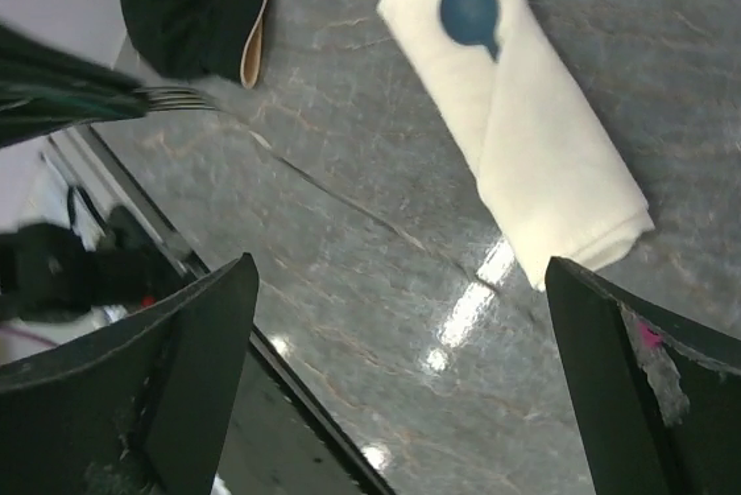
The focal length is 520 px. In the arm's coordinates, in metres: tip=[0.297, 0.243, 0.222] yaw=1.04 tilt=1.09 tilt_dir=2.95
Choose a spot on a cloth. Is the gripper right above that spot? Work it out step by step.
Cloth: pixel (561, 193)
Going straight down, the gripper lands at: (585, 267)
Error right in the picture: about -0.004 m
Error up in the picture: about 0.044 m
Picture right, in the arm's axes = (cos(yaw), sin(yaw)) = (cos(1.04), sin(1.04)) = (0.506, 0.862)
Picture up, in the arm's axes = (-sin(yaw), cos(yaw)) = (-0.862, 0.506)
Move = error right * picture right + error up * picture up = -0.004 * (0.506, 0.862) + 0.044 * (-0.862, 0.506) = (-0.040, 0.019) m
New position = tip + move = (0.297, 0.243) + (-0.040, 0.019) = (0.257, 0.262) m
Length of the move = sqrt((-0.040)^2 + 0.019^2) = 0.044 m
Lined up (within 0.02 m)? 0.044 >= 0.02, so no
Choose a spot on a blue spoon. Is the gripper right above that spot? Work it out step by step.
Blue spoon: pixel (470, 1)
Going straight down, the gripper lands at: (585, 267)
Error right in the picture: about -0.057 m
Error up in the picture: about 0.178 m
Picture right, in the arm's axes = (cos(yaw), sin(yaw)) = (cos(1.04), sin(1.04)) = (0.506, 0.862)
Picture up, in the arm's axes = (-sin(yaw), cos(yaw)) = (-0.862, 0.506)
Move = error right * picture right + error up * picture up = -0.057 * (0.506, 0.862) + 0.178 * (-0.862, 0.506) = (-0.182, 0.041) m
New position = tip + move = (0.297, 0.243) + (-0.182, 0.041) = (0.115, 0.284) m
Length of the move = sqrt((-0.182)^2 + 0.041^2) = 0.187 m
Lined up (within 0.02 m)? 0.187 >= 0.02, so no
